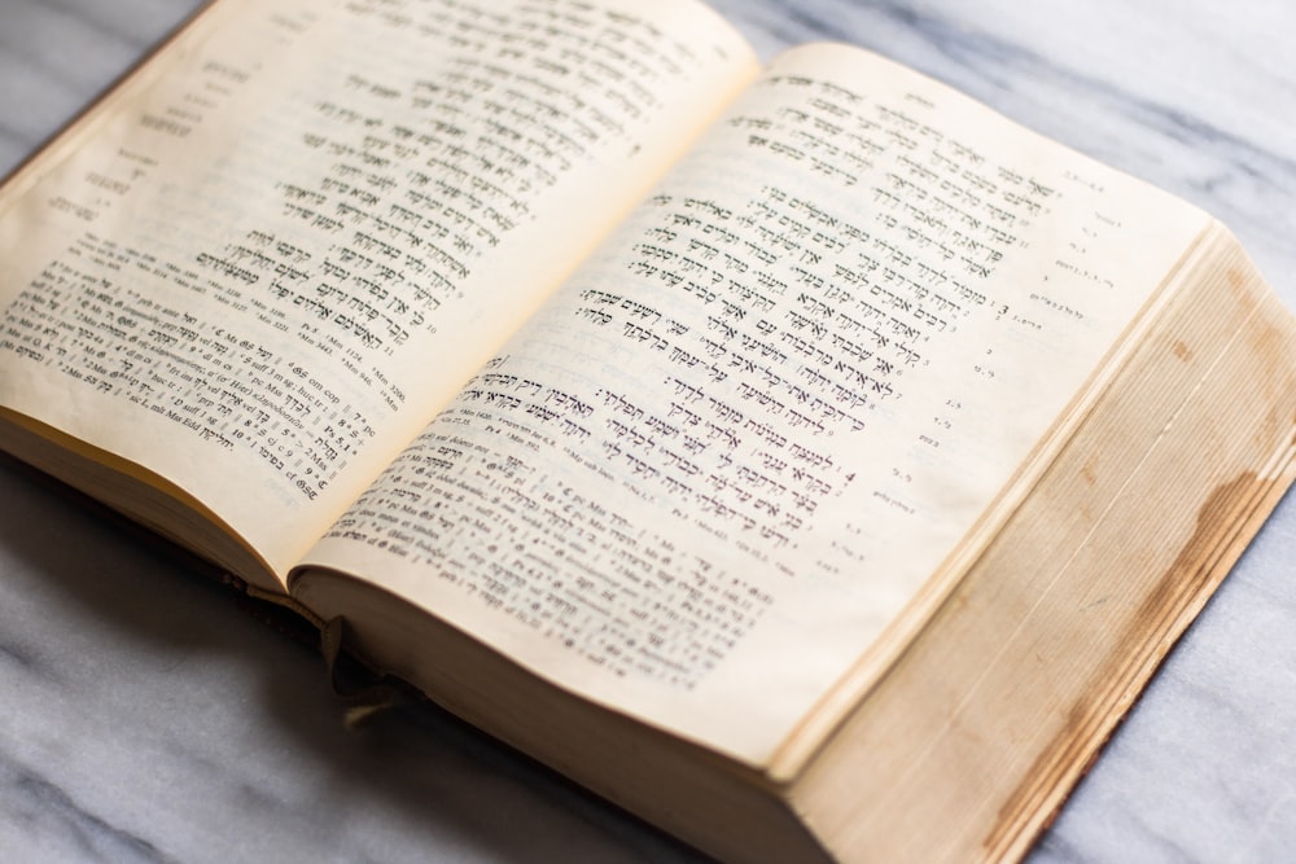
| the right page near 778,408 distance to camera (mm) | 525 |
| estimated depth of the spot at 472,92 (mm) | 604 |
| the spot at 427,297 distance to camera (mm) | 562 |
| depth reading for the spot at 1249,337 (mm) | 549 |
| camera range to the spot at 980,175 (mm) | 566 |
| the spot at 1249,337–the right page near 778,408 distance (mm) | 129 |
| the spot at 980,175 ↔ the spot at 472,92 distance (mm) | 149 |
